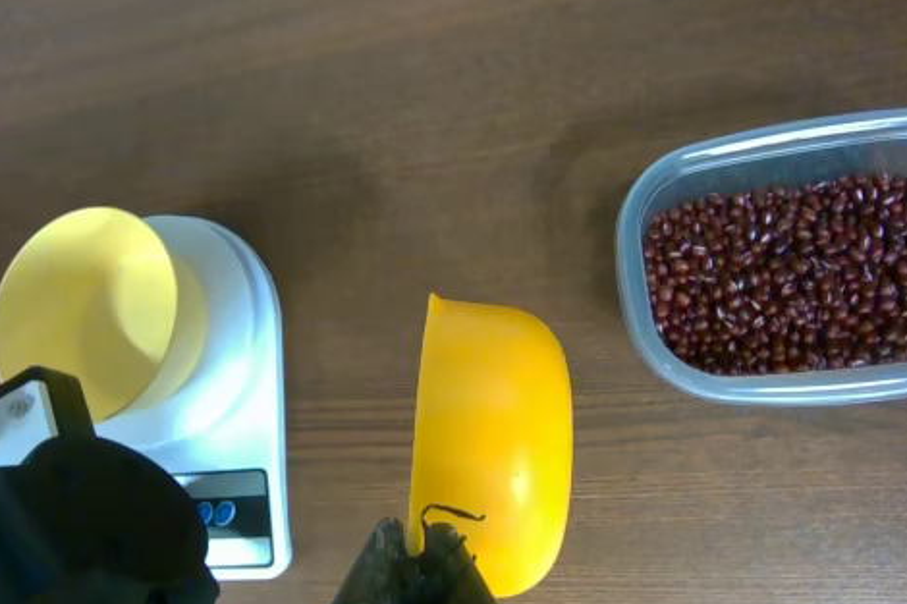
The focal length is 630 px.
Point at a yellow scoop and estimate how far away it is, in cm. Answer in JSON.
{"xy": [493, 423], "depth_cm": 11.1}
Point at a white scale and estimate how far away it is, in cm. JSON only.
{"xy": [209, 433], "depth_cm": 36.7}
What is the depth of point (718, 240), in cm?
29.8
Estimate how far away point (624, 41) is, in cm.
37.9
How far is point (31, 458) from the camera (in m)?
0.165
